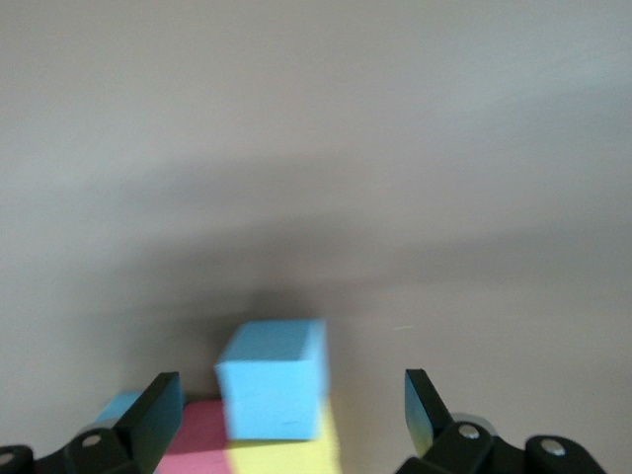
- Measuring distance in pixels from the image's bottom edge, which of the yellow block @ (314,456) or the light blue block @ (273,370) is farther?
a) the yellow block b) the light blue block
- b)
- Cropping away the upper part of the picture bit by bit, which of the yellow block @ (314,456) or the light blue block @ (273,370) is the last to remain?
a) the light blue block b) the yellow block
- b)
